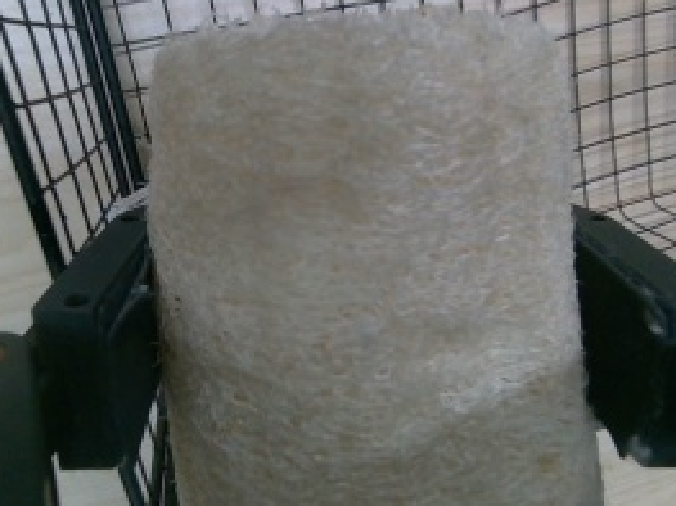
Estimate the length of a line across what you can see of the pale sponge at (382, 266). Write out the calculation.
Actual span ~ 5.6 cm
Edge pixels: (160, 284), (572, 251)
Span in pixels = sqrt((572 - 160)**2 + (284 - 251)**2) = 413 px
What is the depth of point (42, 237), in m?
0.072
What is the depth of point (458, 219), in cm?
6.6
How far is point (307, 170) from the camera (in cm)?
6.5
